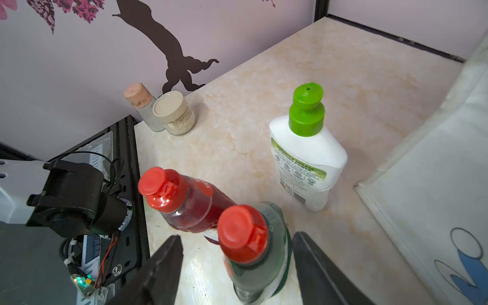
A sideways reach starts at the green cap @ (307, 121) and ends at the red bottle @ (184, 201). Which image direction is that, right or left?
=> left
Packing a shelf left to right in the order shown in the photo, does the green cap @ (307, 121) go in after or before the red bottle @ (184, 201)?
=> after
